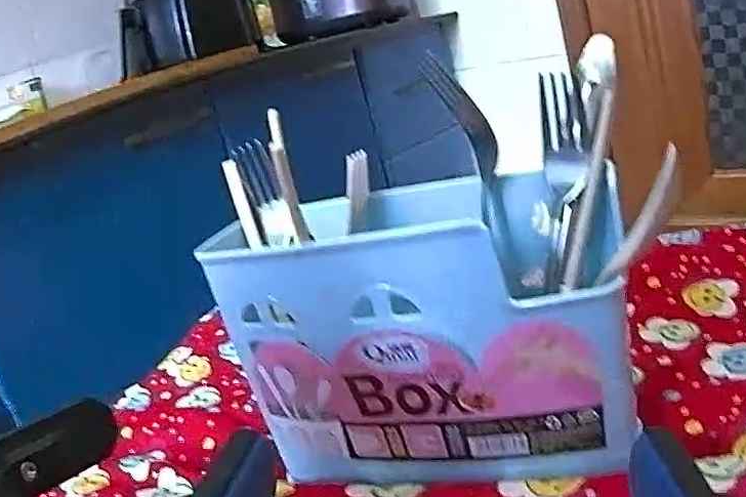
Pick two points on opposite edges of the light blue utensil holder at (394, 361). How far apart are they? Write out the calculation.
Physical size ≈ 14.2 cm
Opposite edges: (401, 188), (431, 481)
Size in pixels = √((431 - 401)² + (481 - 188)²) = 295 px
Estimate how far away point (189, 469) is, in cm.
35.3
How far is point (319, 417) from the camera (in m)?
0.293
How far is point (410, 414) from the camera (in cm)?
27.6
